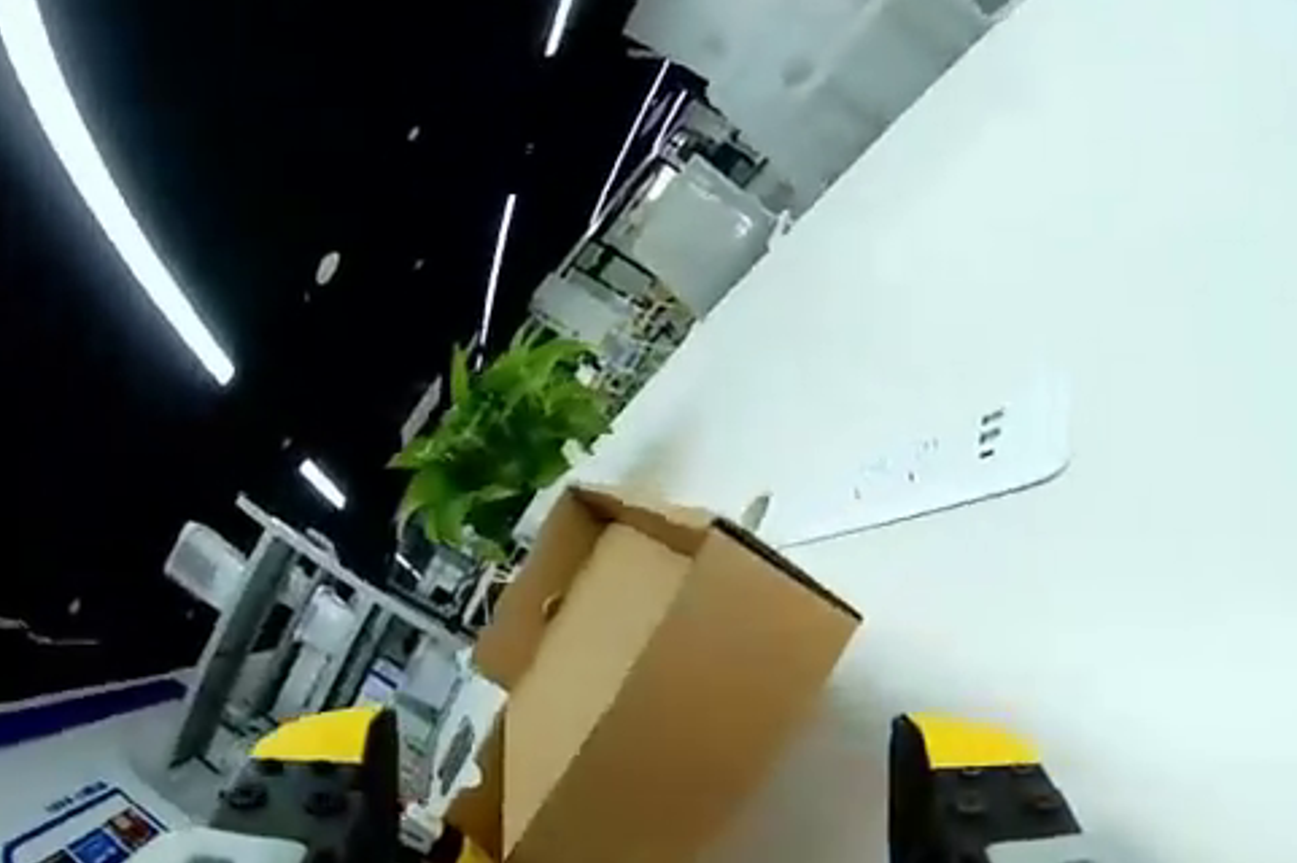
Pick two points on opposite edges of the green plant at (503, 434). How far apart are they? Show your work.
Real span ~ 32.9 cm
Edge pixels: (441, 542), (560, 337)
Apparent span = sqrt((560 - 441)**2 + (542 - 337)**2) = 237 px
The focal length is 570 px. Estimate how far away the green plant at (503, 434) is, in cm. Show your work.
Distance from the camera = focal length * real span / apparent span = 570 * 32.9 / 237 = 79.1 cm
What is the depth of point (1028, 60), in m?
0.30
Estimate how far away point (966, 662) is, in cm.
16.6
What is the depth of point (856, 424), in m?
0.34
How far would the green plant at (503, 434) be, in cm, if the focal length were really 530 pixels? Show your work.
Distance from the camera = focal length * real span / apparent span = 530 * 32.9 / 237 = 73.6 cm
